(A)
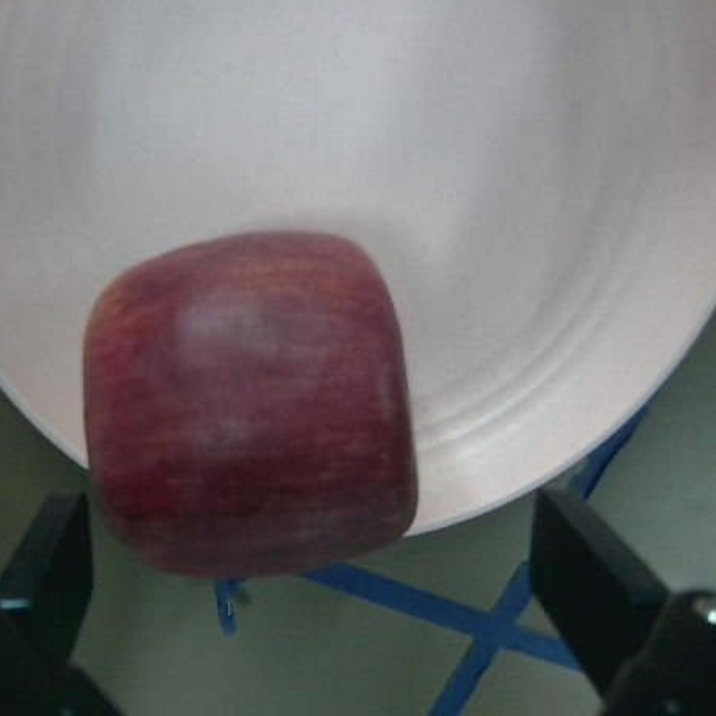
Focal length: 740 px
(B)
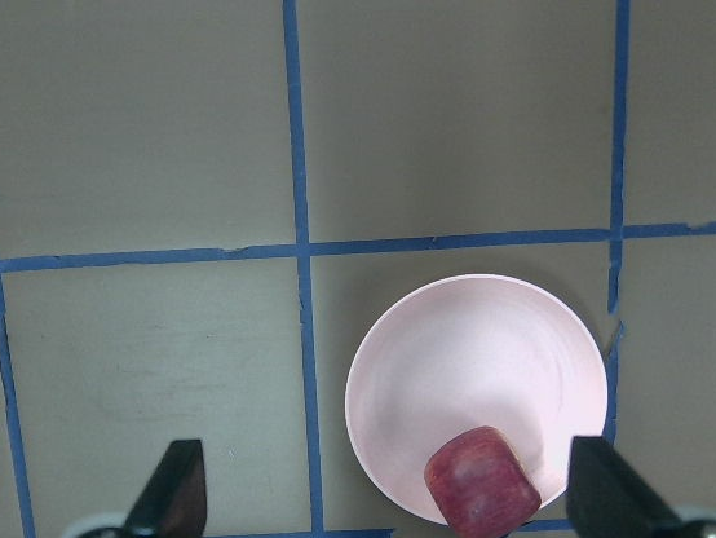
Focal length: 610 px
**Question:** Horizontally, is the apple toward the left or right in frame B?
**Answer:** right

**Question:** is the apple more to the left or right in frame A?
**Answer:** left

